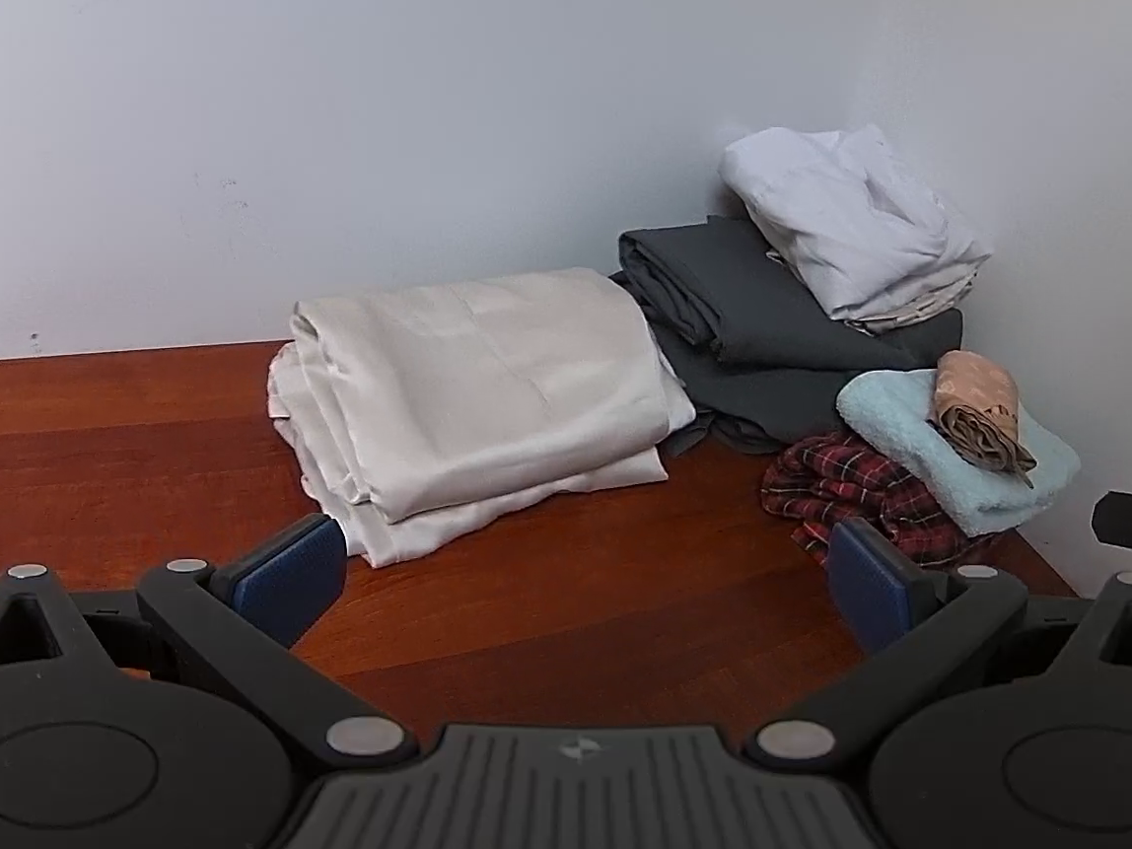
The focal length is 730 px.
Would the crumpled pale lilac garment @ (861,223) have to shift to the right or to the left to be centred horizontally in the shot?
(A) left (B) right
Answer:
A
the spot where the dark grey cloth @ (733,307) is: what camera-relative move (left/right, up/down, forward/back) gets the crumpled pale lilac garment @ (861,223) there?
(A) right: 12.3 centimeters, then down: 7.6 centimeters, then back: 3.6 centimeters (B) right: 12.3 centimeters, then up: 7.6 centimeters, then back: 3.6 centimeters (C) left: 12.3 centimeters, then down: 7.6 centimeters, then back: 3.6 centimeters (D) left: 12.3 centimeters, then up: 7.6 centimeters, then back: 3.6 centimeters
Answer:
C
